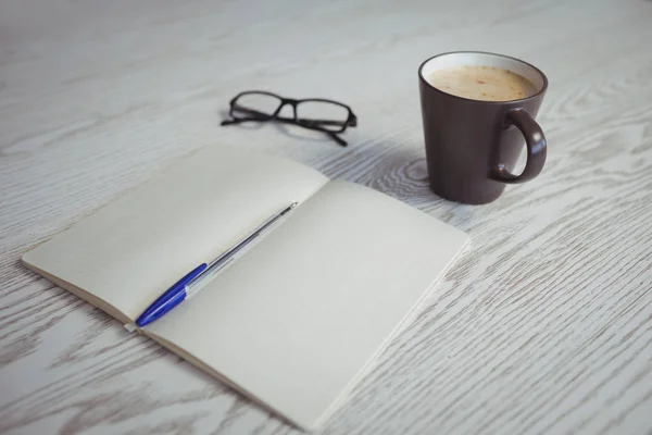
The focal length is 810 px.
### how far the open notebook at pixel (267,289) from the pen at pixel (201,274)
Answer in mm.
44

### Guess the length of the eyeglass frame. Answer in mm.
112

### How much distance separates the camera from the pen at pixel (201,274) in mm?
510

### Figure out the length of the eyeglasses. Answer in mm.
115

